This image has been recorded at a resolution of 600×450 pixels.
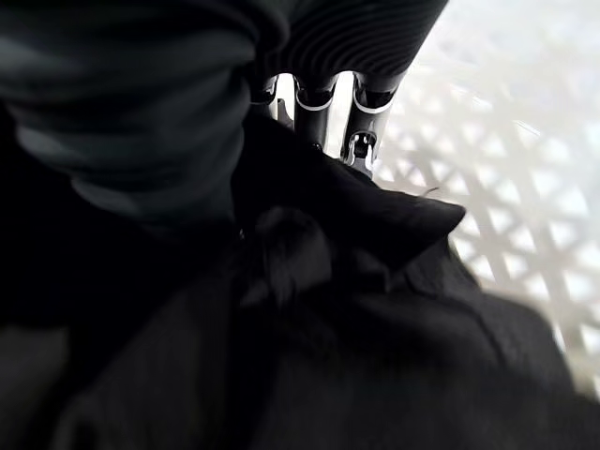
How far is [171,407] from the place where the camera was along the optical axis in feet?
0.20

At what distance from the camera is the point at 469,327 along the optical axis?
2.63 inches

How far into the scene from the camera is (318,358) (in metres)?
0.06

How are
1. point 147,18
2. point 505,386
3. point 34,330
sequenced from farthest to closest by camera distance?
point 34,330
point 505,386
point 147,18

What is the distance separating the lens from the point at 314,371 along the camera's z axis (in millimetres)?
60

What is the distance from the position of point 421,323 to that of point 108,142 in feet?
0.23

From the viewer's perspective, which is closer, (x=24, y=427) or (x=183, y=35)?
(x=183, y=35)

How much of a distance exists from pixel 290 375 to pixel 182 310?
29 millimetres

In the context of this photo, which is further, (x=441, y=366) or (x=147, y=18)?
(x=441, y=366)

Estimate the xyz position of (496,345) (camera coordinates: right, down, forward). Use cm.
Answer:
(4.6, 2.3, 6.5)

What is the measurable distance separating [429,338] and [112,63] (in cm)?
7.4

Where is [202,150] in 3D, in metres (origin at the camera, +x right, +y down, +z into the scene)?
(-0.016, -0.017, 0.055)

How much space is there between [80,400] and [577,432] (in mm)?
104

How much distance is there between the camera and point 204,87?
0.155 ft

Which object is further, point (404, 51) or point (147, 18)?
point (404, 51)

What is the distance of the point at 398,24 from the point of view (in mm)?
63

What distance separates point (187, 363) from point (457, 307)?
63 millimetres

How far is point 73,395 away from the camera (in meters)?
0.07

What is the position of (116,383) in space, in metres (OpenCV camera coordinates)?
(-0.036, 0.031, 0.063)

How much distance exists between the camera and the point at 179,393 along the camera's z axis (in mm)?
61

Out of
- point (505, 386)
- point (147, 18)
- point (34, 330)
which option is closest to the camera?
point (147, 18)

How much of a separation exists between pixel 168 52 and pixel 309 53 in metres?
0.04

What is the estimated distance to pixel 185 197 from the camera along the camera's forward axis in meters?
0.06
